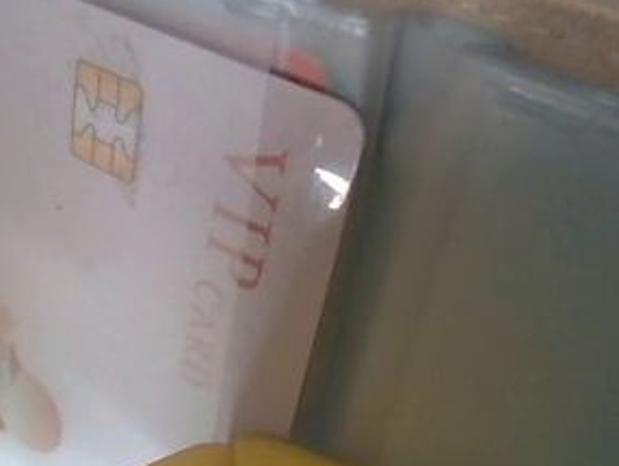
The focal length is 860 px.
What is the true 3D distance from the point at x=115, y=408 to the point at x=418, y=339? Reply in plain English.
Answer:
They're about 0.040 m apart.
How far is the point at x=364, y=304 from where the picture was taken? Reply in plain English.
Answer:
Its depth is about 0.083 m.
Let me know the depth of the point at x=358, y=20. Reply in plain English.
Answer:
Depth: 0.071 m.
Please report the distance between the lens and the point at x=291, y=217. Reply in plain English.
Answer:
About 0.080 m from the camera.
